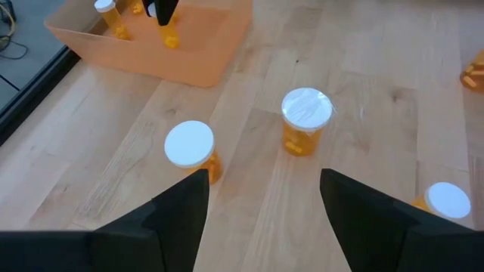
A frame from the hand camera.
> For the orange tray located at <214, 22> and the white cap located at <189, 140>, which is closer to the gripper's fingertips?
The white cap
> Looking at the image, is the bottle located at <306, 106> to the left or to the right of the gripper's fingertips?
Right
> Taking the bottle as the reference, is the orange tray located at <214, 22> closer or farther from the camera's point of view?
Farther
